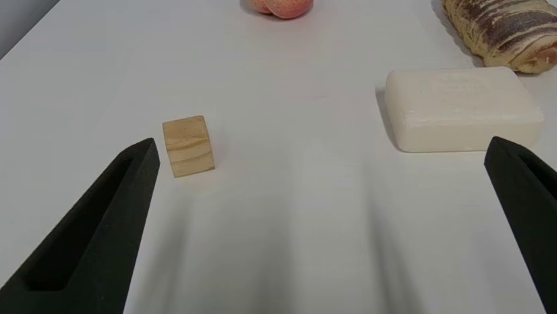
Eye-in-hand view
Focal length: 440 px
* **deeper of the spot at (493, 291) and the white soap bar at (460, 109):** the white soap bar at (460, 109)
* **the spot at (514, 48) compared to the spot at (399, 219), nearer:** the spot at (399, 219)
* **the small wood cube at (189, 145) camera range:** 25.0 centimeters
* **the spot at (345, 273) vs the spot at (17, 40) nearer camera:** the spot at (345, 273)
* **viewer distance to the spot at (491, 250):** 21.1 centimeters
* **line length the small wood cube at (189, 145) to the white soap bar at (460, 109):** 16.2 centimeters
